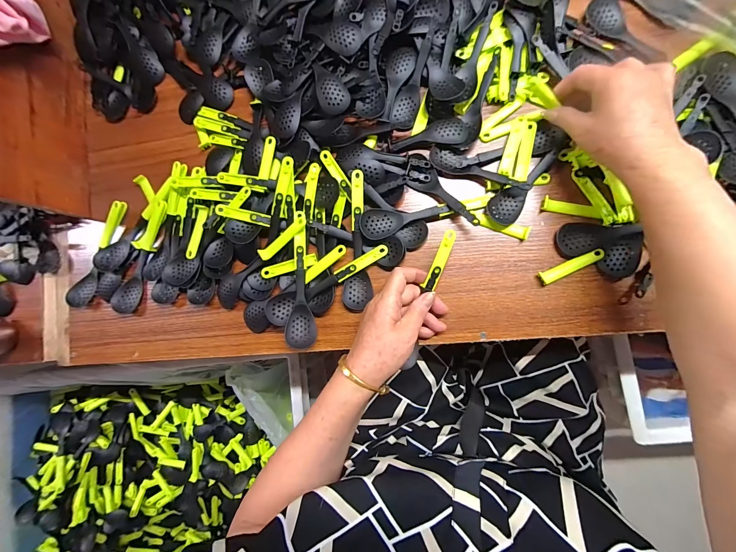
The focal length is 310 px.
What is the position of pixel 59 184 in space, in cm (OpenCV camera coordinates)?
(-46.0, -13.7, 46.8)

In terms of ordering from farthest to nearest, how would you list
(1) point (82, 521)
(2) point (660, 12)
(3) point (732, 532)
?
(1) point (82, 521)
(2) point (660, 12)
(3) point (732, 532)

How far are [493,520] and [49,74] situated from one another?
79.2 cm

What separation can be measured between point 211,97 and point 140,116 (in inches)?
5.19

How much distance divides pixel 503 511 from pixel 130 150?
64.3cm

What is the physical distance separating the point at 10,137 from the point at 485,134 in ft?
2.05

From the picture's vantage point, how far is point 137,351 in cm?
47.0

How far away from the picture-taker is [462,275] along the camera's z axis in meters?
0.40

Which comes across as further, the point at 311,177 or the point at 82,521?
the point at 82,521

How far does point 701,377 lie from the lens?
0.831ft

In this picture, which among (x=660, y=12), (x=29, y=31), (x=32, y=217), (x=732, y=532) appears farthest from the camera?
(x=32, y=217)

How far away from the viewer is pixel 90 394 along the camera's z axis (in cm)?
80.6

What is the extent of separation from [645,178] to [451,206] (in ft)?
0.60

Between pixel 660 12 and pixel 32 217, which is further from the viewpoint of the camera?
pixel 32 217

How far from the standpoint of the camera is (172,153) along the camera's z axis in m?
0.48

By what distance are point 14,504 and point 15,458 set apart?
10.7 cm

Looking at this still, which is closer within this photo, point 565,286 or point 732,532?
point 732,532

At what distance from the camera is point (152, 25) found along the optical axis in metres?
0.49

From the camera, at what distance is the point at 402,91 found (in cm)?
42.0

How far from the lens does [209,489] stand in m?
0.76

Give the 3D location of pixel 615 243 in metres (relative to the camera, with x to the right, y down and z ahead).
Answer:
(0.293, -0.039, 0.371)

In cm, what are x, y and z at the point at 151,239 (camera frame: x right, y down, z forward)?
(-32.3, -5.4, 46.8)

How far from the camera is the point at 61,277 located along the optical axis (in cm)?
50.3
